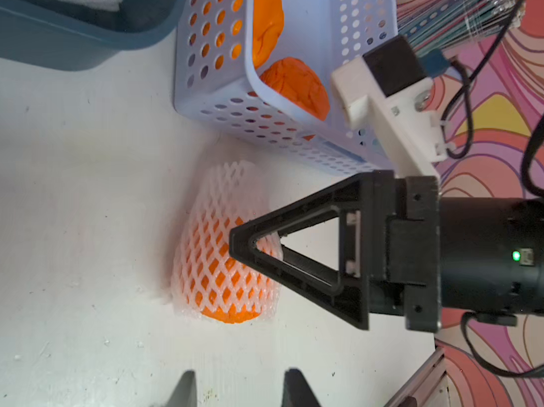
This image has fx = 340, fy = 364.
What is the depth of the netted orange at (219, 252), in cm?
20.3
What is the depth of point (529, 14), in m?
0.57
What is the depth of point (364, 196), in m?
0.15
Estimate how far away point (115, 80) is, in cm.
20.9
